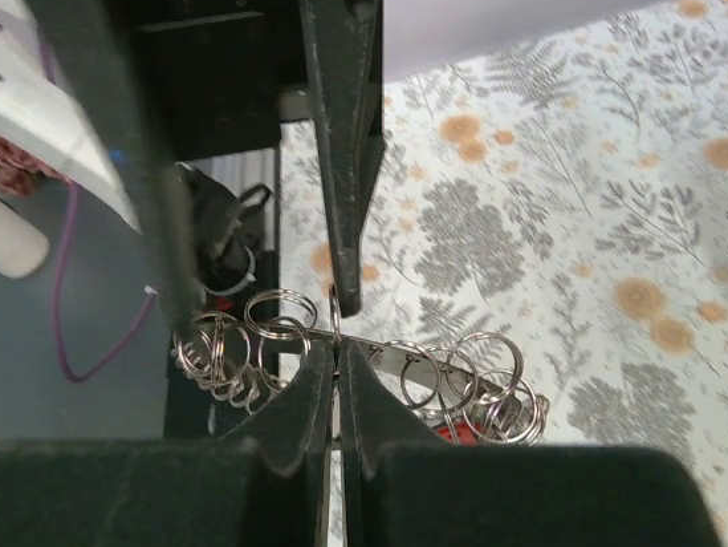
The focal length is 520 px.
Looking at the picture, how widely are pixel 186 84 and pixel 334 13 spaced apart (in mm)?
57

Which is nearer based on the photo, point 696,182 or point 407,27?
point 696,182

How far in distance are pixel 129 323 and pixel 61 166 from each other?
23.4 centimetres

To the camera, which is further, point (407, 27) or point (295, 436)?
point (407, 27)

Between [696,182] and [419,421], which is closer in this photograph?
[419,421]

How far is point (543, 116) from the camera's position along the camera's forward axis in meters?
0.60

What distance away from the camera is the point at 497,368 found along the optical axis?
0.46 m

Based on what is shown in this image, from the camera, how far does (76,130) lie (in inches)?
16.19

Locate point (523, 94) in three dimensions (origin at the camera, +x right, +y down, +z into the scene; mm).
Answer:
(187, -210, 623)

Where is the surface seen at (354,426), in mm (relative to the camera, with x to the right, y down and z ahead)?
(-2, 25, 84)

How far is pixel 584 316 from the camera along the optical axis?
0.46 meters

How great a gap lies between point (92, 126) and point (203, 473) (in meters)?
0.12

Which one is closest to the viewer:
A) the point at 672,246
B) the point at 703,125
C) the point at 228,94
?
the point at 228,94

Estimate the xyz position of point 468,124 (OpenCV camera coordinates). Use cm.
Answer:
(12.3, -17.5, 62.1)

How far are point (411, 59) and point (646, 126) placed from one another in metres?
0.33

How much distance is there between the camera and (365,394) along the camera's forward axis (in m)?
0.10

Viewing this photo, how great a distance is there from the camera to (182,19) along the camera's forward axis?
0.14 meters

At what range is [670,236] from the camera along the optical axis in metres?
0.48

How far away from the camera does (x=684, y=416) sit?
0.40 meters

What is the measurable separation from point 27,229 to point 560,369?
683 mm

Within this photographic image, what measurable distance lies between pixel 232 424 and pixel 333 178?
0.42m

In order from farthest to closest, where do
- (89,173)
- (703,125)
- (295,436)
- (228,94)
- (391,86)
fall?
(391,86) > (703,125) > (89,173) > (228,94) > (295,436)

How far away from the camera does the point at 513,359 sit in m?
0.46
